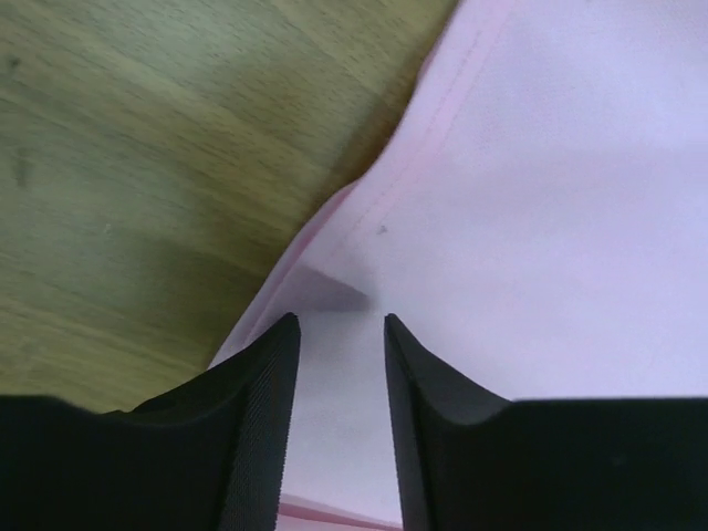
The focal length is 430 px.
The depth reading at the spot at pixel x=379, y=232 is 15.2 cm.
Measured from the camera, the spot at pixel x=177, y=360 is 15.0 cm away.
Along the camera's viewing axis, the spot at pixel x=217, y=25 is 11.9 cm out.
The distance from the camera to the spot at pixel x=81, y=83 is 11.6 cm.
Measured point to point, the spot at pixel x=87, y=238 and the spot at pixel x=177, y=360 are 4.9 cm apart.
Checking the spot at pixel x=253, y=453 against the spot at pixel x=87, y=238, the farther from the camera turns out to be the spot at pixel x=87, y=238.
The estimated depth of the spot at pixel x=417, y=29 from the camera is 13.3 cm.
